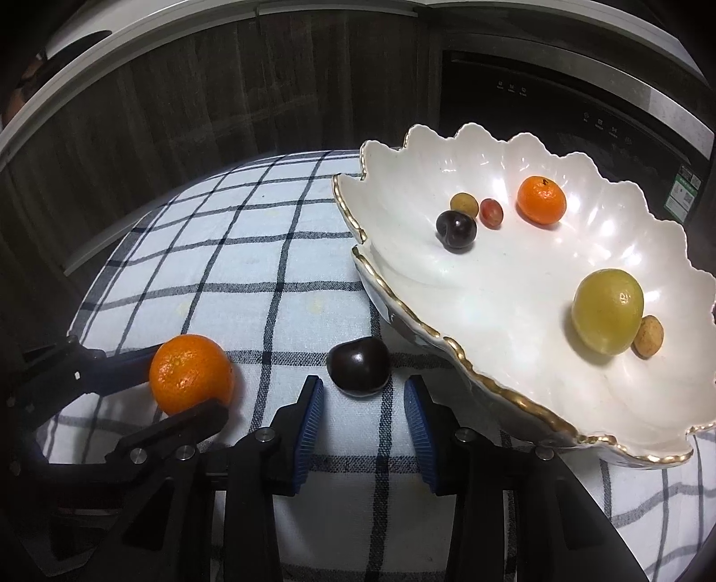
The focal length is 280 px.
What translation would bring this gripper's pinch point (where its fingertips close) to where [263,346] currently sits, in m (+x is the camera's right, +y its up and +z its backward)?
(-0.054, 0.016, -0.013)

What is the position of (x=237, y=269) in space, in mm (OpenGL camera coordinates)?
(-89, 27, -182)

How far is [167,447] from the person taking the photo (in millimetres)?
73

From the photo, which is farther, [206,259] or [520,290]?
[206,259]

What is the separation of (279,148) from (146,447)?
57.9 centimetres

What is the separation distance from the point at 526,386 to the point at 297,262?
0.159 metres

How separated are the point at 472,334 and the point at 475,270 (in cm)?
5.3

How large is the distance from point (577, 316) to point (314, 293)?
0.154 metres

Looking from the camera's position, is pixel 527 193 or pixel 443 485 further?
pixel 527 193

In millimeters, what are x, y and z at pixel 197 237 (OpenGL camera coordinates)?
(-148, 63, -211)

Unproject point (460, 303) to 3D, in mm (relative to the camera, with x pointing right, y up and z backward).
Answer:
(55, 2, -145)

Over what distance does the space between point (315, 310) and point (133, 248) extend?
0.229 meters

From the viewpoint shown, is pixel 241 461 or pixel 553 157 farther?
pixel 553 157

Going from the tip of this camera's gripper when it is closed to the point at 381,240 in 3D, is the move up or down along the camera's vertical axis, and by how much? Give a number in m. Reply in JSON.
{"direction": "up", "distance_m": 0.069}

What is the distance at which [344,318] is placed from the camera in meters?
0.154

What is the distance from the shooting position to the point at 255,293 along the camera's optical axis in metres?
0.167

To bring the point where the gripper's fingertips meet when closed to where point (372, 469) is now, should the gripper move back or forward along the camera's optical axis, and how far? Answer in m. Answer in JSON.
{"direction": "back", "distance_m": 0.026}

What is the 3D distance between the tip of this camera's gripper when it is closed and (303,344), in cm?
3.9

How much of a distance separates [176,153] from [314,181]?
36.5cm

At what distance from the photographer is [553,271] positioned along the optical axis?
16.4 centimetres

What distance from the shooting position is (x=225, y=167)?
1.503 ft

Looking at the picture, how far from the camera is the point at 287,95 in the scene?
0.408 m

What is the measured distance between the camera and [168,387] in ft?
0.309

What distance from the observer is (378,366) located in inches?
4.56

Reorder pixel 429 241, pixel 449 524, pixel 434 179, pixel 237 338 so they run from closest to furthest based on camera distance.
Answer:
1. pixel 449 524
2. pixel 237 338
3. pixel 429 241
4. pixel 434 179

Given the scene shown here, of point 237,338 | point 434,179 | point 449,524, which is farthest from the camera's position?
point 434,179

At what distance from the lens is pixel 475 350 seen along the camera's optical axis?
122mm
